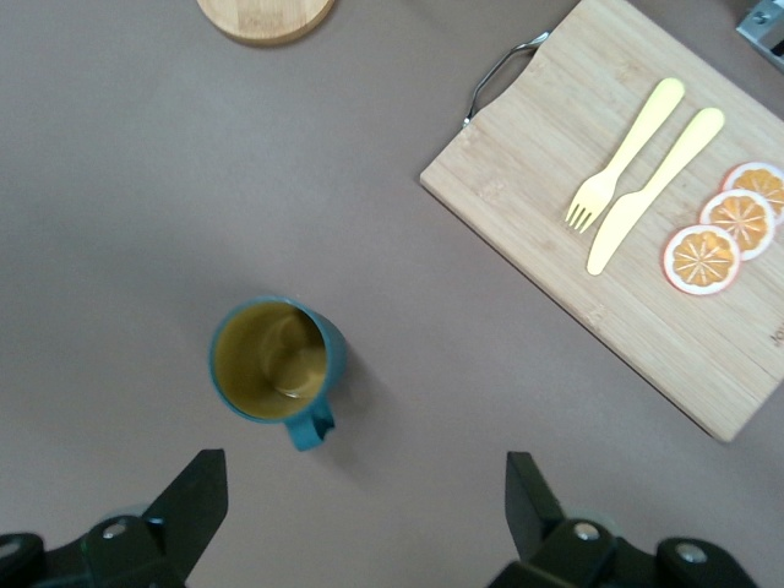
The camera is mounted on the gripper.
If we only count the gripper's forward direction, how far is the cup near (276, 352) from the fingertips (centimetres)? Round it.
24 cm.
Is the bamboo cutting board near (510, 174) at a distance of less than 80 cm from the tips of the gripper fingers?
Yep.
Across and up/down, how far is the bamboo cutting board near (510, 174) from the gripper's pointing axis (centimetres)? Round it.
Shift 11 cm to the right and 15 cm up.
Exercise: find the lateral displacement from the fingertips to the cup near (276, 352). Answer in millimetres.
Best guess: 93 mm to the left.
